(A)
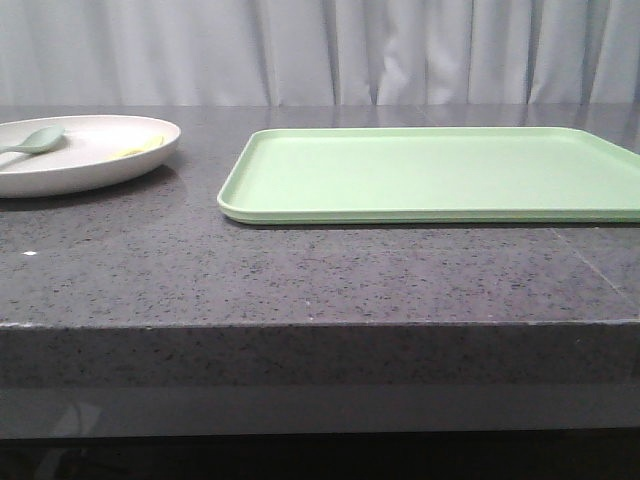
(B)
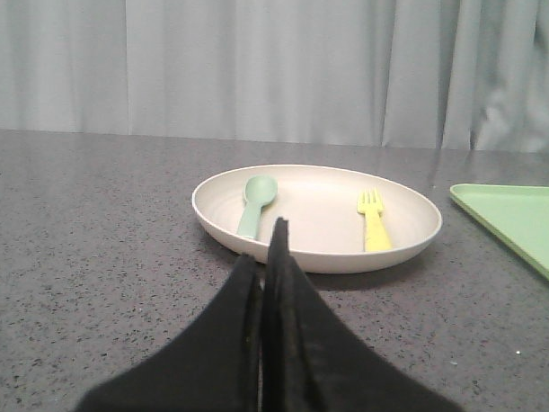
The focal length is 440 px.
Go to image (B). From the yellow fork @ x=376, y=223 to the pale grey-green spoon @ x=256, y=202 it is 0.12m.
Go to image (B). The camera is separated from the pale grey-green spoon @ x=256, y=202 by 0.44m.
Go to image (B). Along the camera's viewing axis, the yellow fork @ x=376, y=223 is 0.41m out.
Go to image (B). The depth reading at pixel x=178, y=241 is 0.38m.
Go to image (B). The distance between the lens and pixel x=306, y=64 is 0.73m.
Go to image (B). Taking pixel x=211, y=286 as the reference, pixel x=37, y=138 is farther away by 0.38m.
